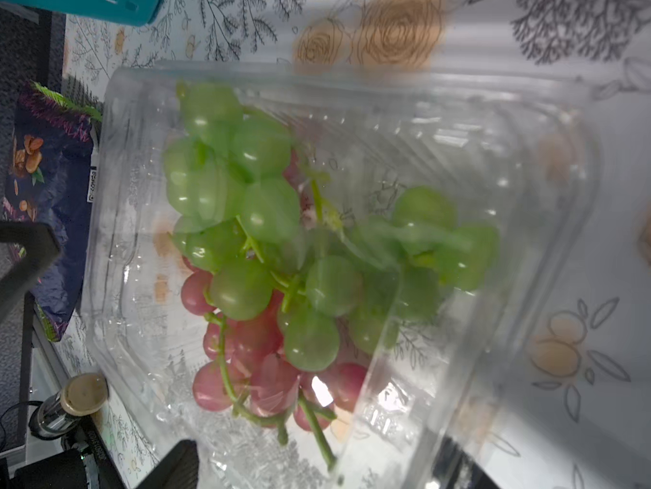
Q: The teal basket at 115,0 relative to the end effector axis, up/down, as seen from the wrist camera? Roughly is fine.
A: You need 0.15 m up.
Q: The gripper must shift which way to line up with the teal basket at 115,0, left or right?
A: Left, no doubt.
Q: Estimate how much forward motion is left before the fingertips draw level with the teal basket at 115,0. Roughly is fine.
A: 0.23 m.
